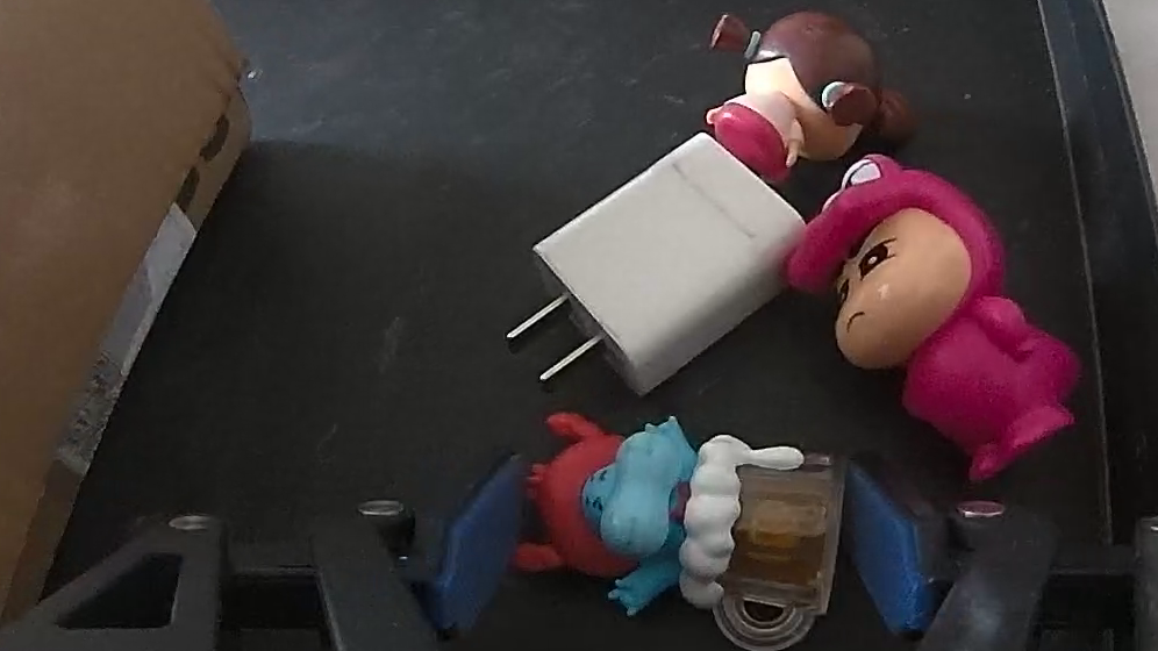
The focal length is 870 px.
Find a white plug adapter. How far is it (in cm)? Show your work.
Position in the image: (681, 252)
Endpoints: (600, 201), (708, 345)
Apparent size = √((708 - 600)² + (345 - 201)²) = 180 px
Real size ≈ 3.7 cm
Distance = focal length × real size / apparent size = 870 × 3.7 / 180 = 17.9 cm
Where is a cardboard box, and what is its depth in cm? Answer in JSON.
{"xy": [16, 73], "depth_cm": 13.0}
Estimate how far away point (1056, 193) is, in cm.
18.9
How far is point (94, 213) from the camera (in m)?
0.15
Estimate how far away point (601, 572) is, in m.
0.13
